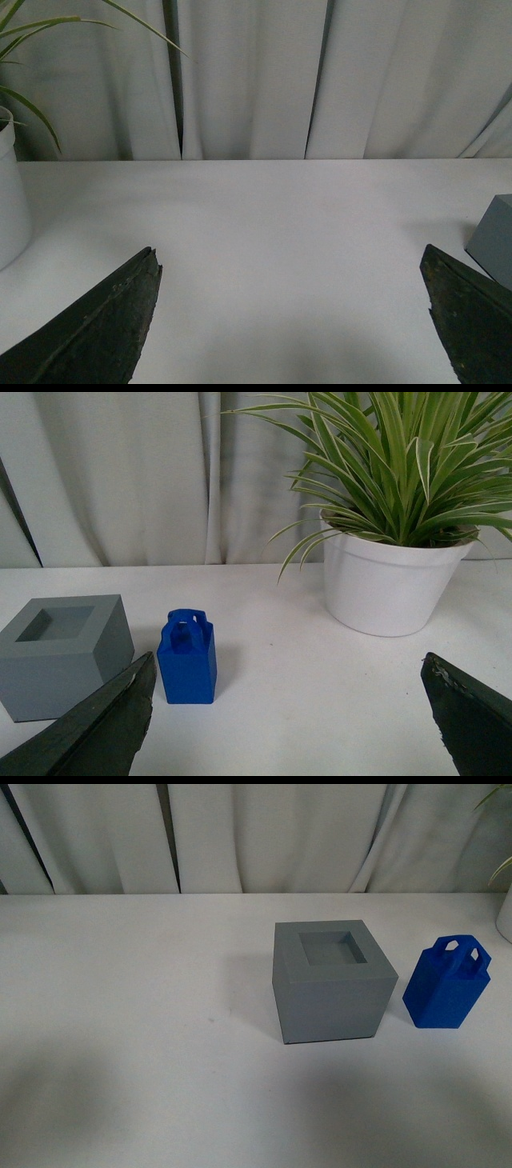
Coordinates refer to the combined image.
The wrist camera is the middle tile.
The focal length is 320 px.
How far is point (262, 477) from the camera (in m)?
0.505
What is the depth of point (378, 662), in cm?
37.5
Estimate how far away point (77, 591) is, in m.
0.515
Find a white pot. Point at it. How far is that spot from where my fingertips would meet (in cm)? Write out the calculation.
Where the fingertips would meet: at (281, 659), depth ≈ 10.0 cm
White pot: at (392, 584), depth ≈ 36.0 cm
Ahead = object depth - fingertip depth = 36.0 - 10.0 = 26.0 cm
Right of the fingertips ≈ 14.6 cm
Down from the fingertips ≈ -2.6 cm
Straight-line distance = sqrt(ahead^2 + right^2 + down^2) = sqrt(26.0^2 + 14.6^2 + (-2.6)^2) = 29.9 cm
